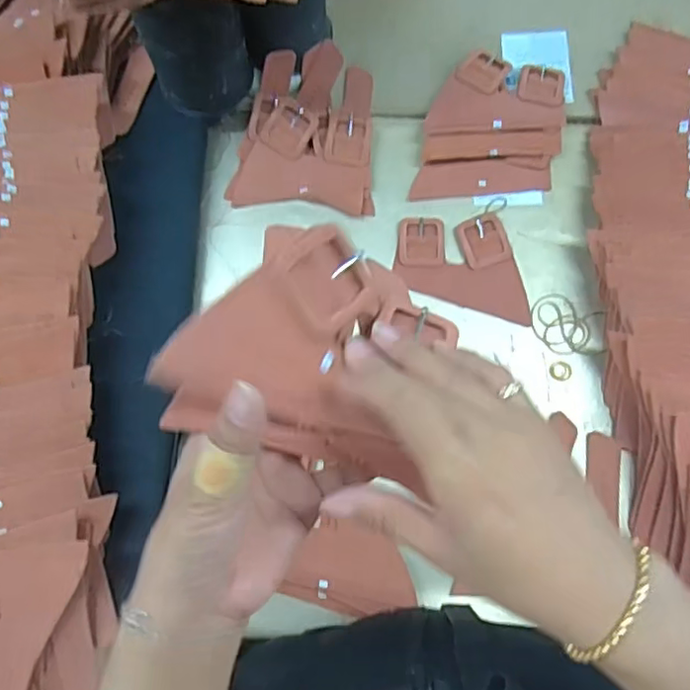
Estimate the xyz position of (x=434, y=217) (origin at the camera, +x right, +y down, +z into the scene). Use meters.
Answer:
(0.092, -0.130, 0.614)

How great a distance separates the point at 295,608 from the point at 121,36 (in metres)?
0.580

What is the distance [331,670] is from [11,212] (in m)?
0.471

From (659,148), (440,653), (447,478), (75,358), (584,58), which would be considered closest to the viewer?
(447,478)

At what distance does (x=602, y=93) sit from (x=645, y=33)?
8.5cm

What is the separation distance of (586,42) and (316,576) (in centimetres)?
61.5

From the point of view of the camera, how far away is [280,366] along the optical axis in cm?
27.3

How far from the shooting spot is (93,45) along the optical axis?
0.582 meters

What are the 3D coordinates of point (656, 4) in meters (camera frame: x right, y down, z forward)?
(0.335, -0.366, 0.643)

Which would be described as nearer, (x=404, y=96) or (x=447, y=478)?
(x=447, y=478)

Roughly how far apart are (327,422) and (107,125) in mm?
458

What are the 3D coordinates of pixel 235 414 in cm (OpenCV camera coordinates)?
(-4.1, 2.6, 22.6)

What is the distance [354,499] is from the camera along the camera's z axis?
0.264 meters

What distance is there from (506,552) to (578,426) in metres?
0.376

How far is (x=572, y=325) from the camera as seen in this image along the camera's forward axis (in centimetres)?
59.5

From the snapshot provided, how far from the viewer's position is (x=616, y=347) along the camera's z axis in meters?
0.552

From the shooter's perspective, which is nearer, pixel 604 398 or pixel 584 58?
pixel 604 398

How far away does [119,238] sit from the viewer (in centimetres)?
59.1

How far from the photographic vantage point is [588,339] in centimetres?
59.3

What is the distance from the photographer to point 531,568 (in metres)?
0.236

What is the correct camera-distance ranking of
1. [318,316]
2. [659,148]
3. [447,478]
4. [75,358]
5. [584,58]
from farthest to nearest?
[584,58] > [659,148] > [75,358] > [318,316] > [447,478]

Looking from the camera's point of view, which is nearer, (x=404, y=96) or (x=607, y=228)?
(x=607, y=228)

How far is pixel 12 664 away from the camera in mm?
494
